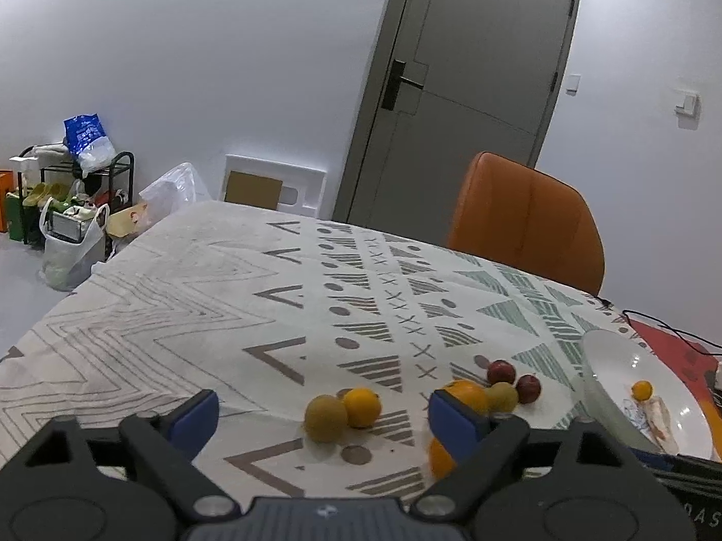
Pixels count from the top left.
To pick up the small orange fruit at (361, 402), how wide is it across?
0.8 in
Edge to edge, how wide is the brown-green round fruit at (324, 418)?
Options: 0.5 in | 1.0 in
1.0 in
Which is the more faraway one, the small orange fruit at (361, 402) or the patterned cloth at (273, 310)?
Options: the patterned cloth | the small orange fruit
the patterned cloth
